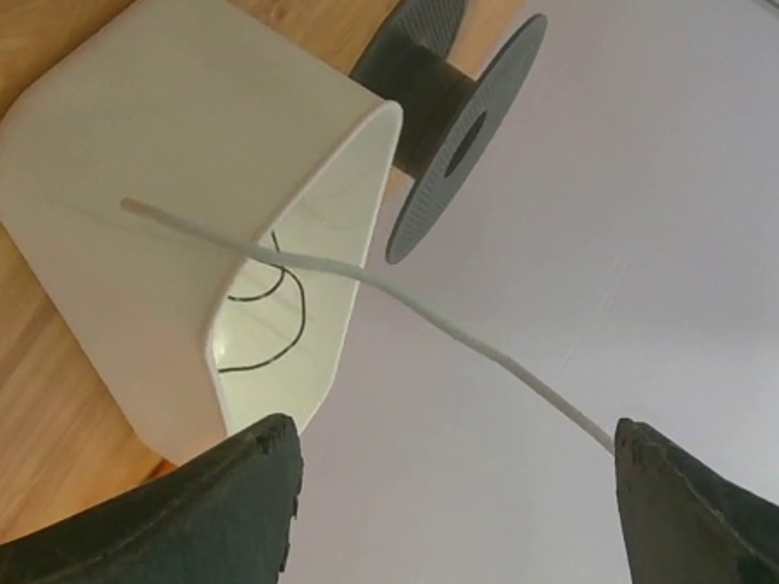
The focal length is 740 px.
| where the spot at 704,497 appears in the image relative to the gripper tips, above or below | below |
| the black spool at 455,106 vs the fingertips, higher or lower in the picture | higher |
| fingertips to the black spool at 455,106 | 0.323 metres |
